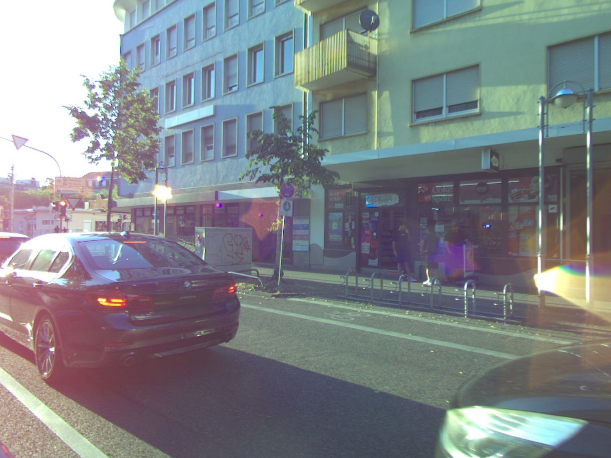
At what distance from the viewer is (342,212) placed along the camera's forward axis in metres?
15.6

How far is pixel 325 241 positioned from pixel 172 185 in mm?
11276

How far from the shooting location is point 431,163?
1318cm

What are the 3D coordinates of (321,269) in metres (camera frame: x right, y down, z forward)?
(0.61, 1.53, 16.14)

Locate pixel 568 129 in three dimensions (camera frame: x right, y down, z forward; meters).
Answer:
(5.84, -2.15, 9.18)

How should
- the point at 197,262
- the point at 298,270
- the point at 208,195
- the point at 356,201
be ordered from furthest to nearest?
the point at 208,195 > the point at 298,270 > the point at 356,201 > the point at 197,262

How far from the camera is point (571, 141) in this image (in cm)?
1003

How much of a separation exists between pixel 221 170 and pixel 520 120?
1342cm

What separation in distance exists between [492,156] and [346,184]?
5.79 meters

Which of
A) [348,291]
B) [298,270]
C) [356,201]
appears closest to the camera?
[348,291]

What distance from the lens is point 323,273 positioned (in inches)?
591

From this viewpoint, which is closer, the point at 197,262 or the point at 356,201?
the point at 197,262

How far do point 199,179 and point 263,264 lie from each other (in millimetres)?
6231

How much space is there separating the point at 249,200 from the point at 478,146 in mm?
9609

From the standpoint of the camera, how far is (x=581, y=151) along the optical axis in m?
10.3

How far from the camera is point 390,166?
46.2 feet

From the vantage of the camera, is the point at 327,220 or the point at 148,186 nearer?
the point at 327,220

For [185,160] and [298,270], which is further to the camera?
[185,160]

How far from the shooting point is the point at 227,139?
2013 cm

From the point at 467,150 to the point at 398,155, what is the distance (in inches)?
72.7

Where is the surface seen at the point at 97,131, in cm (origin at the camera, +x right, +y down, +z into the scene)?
(-897, -408, 1771)

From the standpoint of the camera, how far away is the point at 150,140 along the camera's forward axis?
20.3 meters

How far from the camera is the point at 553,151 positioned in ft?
36.0
